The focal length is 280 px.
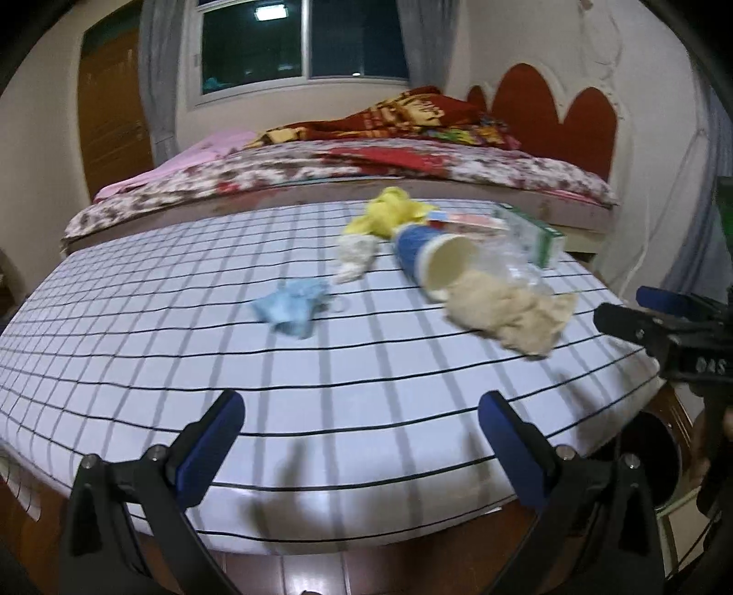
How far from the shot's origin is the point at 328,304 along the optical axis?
273 mm

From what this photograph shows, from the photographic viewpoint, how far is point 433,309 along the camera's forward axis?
0.863 ft

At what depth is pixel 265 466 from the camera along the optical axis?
145 millimetres

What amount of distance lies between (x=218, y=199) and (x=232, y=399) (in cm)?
59.1

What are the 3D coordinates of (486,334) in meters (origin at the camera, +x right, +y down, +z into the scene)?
(0.115, 0.020, 0.231)

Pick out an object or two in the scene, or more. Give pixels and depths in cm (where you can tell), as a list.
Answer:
- blue face mask (290, 305): 23.1 cm
- paper cup (435, 263): 24.0 cm
- beige crumpled wad (512, 311): 20.0 cm
- yellow wrapper (390, 212): 36.6 cm
- green carton (536, 233): 31.1 cm
- black bin (650, 457)

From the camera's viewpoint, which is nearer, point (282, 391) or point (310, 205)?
point (282, 391)

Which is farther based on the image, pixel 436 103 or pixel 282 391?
pixel 436 103

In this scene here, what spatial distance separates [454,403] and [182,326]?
0.260 metres

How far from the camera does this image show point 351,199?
1.944 ft

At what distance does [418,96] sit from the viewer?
4.205 ft

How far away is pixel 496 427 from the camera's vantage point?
9.0cm

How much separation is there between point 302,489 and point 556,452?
0.434 ft

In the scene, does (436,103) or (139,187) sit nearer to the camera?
(139,187)

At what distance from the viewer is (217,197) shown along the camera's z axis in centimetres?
53.7

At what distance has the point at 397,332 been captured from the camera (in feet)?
0.783

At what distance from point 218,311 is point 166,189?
50.2 centimetres

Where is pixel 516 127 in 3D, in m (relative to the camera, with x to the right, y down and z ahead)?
(0.876, -1.021, 1.116)
